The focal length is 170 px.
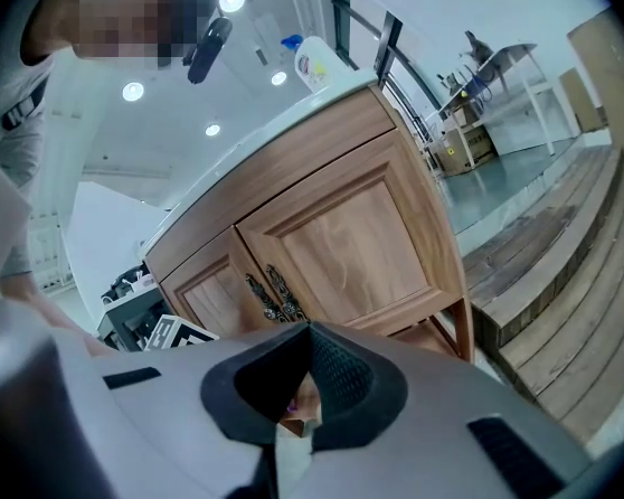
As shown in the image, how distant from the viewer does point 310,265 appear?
254mm

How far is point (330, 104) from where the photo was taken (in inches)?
7.33

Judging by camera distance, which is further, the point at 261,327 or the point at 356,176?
the point at 261,327

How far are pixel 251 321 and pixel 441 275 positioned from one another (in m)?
0.337

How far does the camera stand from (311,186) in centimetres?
21.9

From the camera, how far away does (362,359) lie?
6.4 cm

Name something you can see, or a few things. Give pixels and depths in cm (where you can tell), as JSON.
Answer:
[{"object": "bottle", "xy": [313, 66]}, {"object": "doors", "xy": [349, 241], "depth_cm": 23.7}]

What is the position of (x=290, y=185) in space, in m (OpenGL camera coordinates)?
(-0.030, 0.089, -0.224)

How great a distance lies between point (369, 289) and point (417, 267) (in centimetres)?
8.0

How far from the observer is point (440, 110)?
6.281 feet

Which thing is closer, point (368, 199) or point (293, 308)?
point (368, 199)

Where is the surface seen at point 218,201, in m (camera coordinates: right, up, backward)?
(-0.150, 0.075, -0.245)

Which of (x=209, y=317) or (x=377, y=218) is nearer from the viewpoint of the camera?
(x=377, y=218)

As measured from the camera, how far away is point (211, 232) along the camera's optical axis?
26.0 centimetres

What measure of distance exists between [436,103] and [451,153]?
5.248 feet

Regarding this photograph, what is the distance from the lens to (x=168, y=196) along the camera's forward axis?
4.635m

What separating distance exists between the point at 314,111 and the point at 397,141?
119 millimetres

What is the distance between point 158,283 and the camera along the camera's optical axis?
1.046 ft
